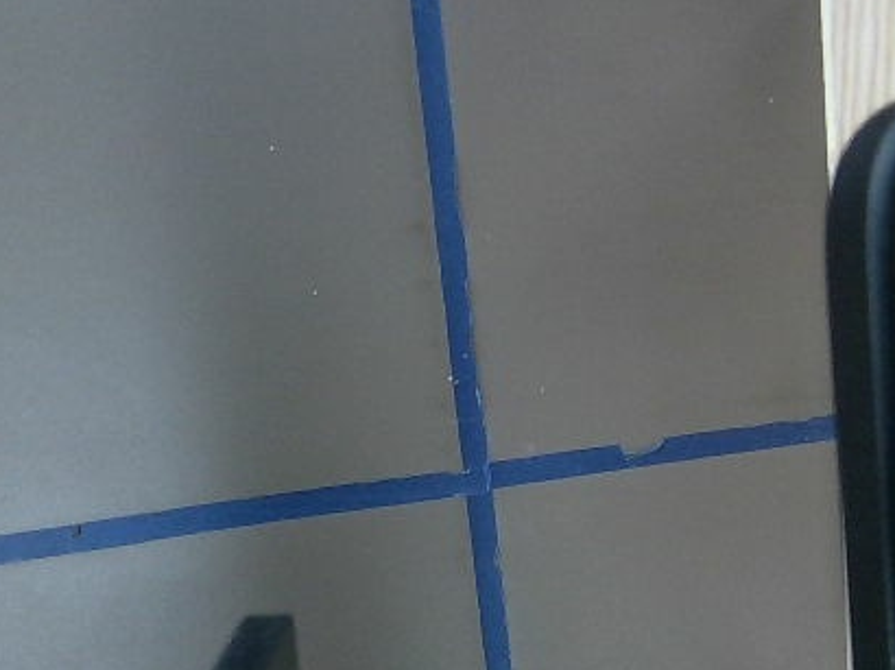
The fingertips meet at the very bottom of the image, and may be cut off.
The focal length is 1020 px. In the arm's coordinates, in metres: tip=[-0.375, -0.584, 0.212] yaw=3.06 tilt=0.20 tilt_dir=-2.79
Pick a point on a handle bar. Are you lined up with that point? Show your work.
Handle bar: pixel (882, 531)
Where the gripper would land: (471, 436)
Gap right in the image ≈ 0.030 m
Gap up in the image ≈ 0.024 m (measured in the arm's xy plane; from this camera angle, the point appears below the landing spot)
Image right, in the arm's axes = (cos(yaw), sin(yaw)) = (cos(3.06), sin(3.06)) = (-0.997, 0.082)
Image up, in the arm's axes = (-sin(yaw), cos(yaw)) = (-0.082, -0.997)
Move = gap right × image right + gap up × image up = 0.030 × (-0.997, 0.082) + 0.024 × (-0.082, -0.997) = (-0.032, -0.021) m
Goal = tip + move = (-0.375, -0.584) + (-0.032, -0.021) = (-0.407, -0.605) m
Distance to move = √((-0.032)² + (-0.021)²) = 0.038 m
Lined up (within 0.02 m)? 0.038 ≥ 0.02, so no
